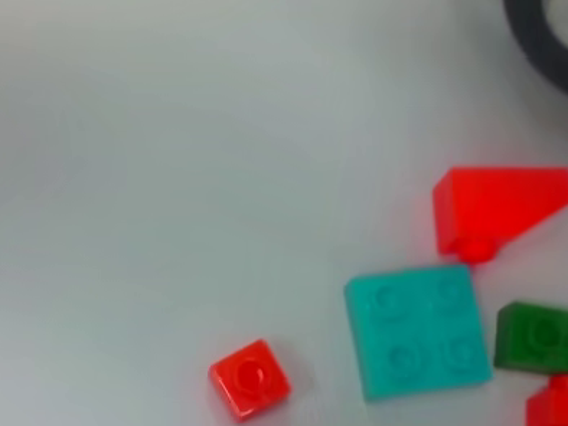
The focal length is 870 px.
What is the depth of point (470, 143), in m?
0.241
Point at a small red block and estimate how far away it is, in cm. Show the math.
Pixel: (250, 376)
Edges: (235, 352), (265, 408)
Size in the image = sqrt((265 - 235)^2 + (408 - 352)^2) = 64 px
Physical size ≈ 1.5 cm
Depth = focal length * physical size / size in the image = 870 * 1.5 / 64 = 20.4 cm
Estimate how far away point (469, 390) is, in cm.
22.3
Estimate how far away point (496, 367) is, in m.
0.225
